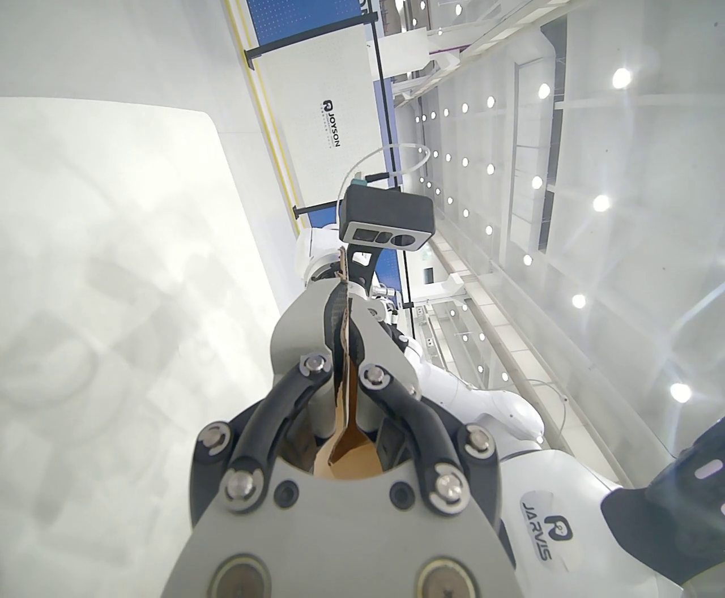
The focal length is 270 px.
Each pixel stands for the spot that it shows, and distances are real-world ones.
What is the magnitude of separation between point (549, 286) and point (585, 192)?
162.3cm

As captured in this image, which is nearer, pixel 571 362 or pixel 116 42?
pixel 116 42

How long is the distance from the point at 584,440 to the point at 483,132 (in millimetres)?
5910

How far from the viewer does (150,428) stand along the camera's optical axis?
294mm

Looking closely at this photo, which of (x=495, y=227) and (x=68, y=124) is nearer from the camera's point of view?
(x=68, y=124)

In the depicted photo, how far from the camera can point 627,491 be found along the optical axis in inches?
14.98

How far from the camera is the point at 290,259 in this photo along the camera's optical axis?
9.243 ft

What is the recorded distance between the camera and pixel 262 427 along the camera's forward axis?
7.0 centimetres

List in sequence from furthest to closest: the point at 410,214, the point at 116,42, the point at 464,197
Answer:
1. the point at 464,197
2. the point at 116,42
3. the point at 410,214

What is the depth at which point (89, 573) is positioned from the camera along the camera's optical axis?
0.634ft

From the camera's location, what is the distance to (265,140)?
8.456 ft

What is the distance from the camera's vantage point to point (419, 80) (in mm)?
5451

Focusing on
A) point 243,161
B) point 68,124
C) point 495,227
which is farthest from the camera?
point 495,227

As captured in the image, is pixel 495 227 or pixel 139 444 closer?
pixel 139 444

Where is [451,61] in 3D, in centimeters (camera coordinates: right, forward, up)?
(196.1, 480.2, 454.0)

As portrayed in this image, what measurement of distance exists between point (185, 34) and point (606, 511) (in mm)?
2532

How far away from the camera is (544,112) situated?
3.988 metres

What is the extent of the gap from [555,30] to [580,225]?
9.209 feet

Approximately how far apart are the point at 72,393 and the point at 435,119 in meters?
8.161

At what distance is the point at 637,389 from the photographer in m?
3.356

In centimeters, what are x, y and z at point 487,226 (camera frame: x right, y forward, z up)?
(309.3, 583.9, 168.8)

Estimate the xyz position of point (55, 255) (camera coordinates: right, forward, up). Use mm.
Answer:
(-257, 222, 43)

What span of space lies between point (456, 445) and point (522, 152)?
6.096m
